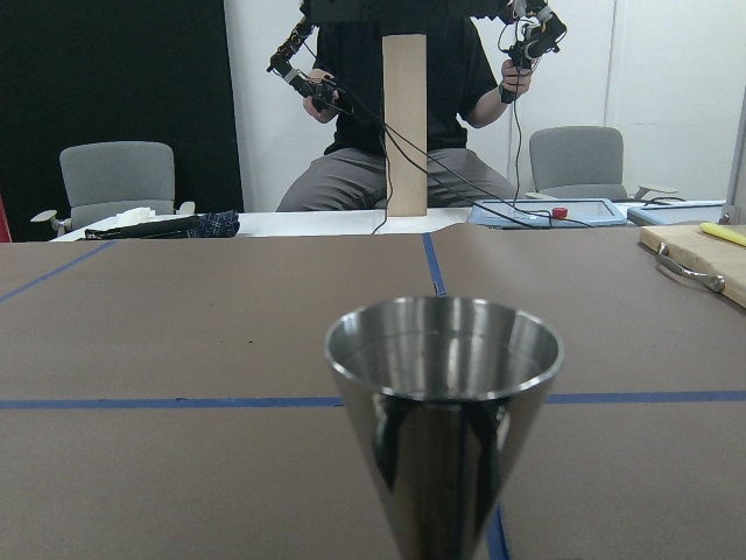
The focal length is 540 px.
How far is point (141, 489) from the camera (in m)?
0.247
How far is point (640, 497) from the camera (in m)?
0.230
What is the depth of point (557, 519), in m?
0.220
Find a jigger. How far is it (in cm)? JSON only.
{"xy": [444, 378], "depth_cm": 13.5}
